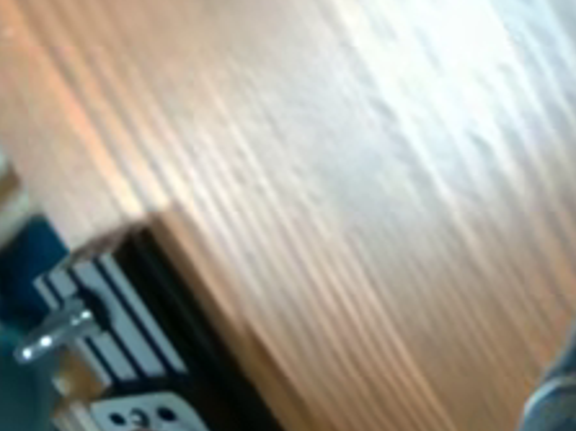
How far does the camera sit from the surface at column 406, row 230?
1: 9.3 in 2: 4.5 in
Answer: 1: 9.3 in
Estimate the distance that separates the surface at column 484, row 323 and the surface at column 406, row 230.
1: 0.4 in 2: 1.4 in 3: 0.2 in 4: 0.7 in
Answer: 2: 1.4 in
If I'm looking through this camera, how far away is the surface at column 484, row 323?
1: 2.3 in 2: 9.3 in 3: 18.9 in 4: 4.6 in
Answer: 2: 9.3 in
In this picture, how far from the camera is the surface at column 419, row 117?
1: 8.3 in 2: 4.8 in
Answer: 1: 8.3 in
